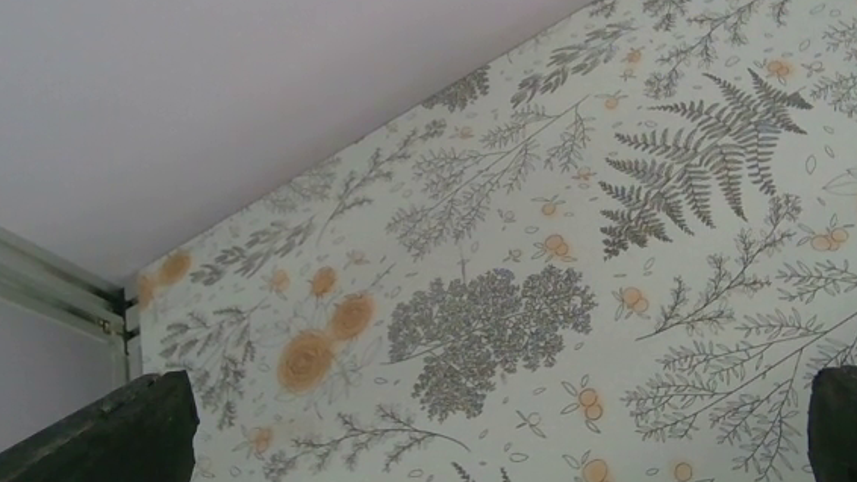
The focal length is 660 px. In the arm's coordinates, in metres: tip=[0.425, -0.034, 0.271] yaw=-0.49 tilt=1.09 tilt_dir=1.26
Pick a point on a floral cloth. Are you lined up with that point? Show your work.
Floral cloth: at (774, 178)
Going straight down, the gripper lands: below the image
Gap right in the image ≈ 0.082 m
Gap up in the image ≈ 0.190 m
Image right, in the arm's axes = (cos(yaw), sin(yaw)) = (cos(-0.49), sin(-0.49)) = (0.882, -0.471)
Image up, in the arm's axes = (-sin(yaw), cos(yaw)) = (0.471, 0.882)
Move = gap right × image right + gap up × image up = 0.082 × (0.882, -0.471) + 0.190 × (0.471, 0.882) = (0.162, 0.129) m
Goal = tip + move = (0.425, -0.034) + (0.162, 0.129) = (0.587, 0.095) m
Distance to move = √(0.162² + 0.129²) = 0.207 m
Lined up (within 0.02 m)? 0.207 ≥ 0.02, so no
